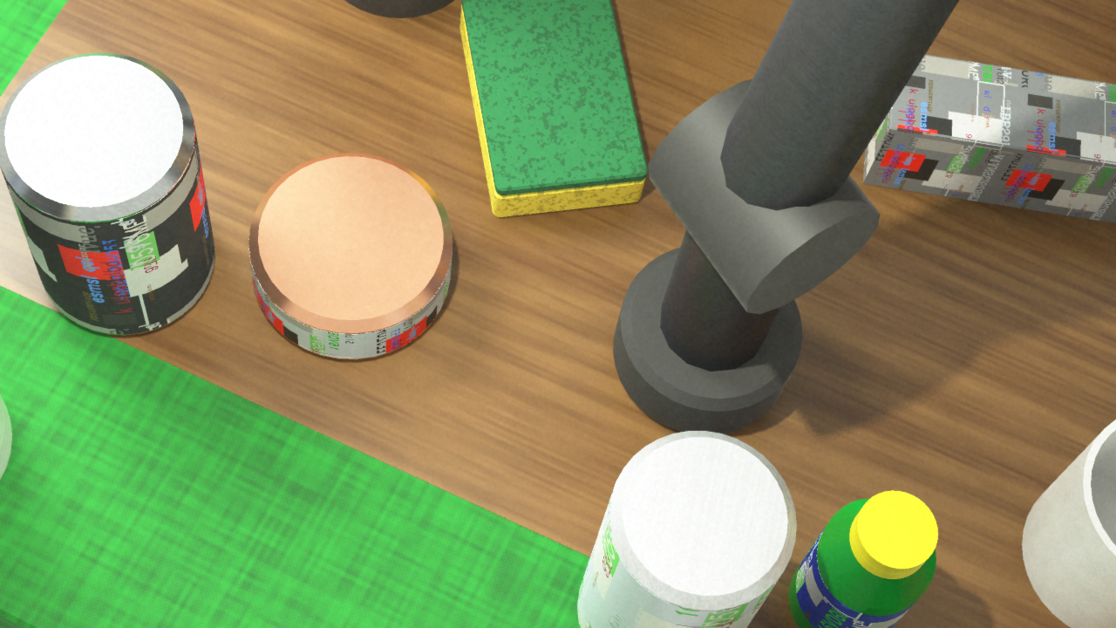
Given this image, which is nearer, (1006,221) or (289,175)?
(289,175)

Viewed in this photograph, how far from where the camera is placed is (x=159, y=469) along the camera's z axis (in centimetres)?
77.0

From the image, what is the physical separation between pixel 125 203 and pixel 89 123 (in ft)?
0.122

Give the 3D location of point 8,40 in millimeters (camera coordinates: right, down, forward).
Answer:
(-249, -124, 850)

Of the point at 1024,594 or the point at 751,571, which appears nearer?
the point at 751,571

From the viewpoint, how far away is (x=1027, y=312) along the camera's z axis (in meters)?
0.837

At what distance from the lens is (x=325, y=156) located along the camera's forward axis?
80.2 centimetres

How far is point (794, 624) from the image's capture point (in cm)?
76.6

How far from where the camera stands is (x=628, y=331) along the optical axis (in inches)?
30.64

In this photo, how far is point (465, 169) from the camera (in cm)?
84.2

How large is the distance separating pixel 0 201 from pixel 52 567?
0.169m

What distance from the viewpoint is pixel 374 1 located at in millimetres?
863

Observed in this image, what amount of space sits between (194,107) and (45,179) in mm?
153

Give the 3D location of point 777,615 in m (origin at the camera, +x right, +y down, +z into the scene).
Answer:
(0.090, 0.123, 0.767)

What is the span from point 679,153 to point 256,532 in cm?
23.9

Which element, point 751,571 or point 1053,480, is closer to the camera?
point 751,571

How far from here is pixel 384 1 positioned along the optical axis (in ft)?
2.826

